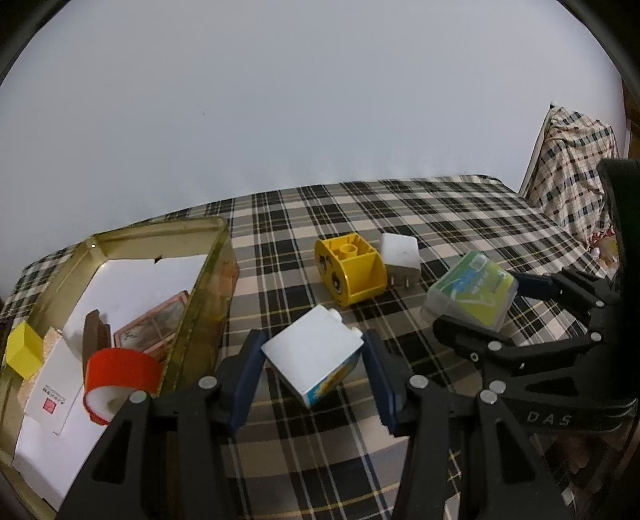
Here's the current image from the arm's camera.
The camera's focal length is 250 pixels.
**Can I get the width of the white block near (311, 354)?**
4.1 centimetres

**Need the farther of the white block near (311, 354) and the gold tin near (208, 280) from the camera.**
the gold tin

